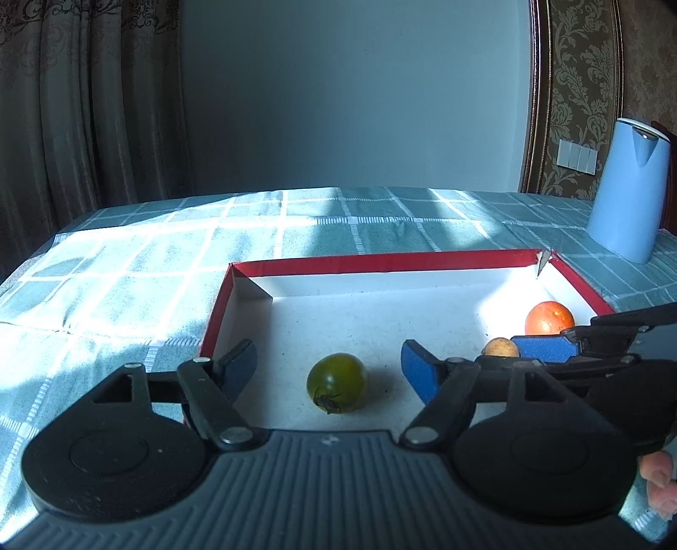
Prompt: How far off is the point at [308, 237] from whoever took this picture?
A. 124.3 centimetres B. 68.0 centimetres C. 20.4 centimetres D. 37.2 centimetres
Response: D.

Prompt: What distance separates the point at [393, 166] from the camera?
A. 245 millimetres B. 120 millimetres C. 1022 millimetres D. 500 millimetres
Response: C.

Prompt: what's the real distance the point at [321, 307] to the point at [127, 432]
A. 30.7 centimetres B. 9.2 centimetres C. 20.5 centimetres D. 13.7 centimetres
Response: C.

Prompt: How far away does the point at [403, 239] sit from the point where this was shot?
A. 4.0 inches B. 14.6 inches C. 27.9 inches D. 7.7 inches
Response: B.

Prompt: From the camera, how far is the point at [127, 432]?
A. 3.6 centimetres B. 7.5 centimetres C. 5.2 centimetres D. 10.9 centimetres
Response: C.

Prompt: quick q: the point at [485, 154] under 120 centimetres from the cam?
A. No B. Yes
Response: B.

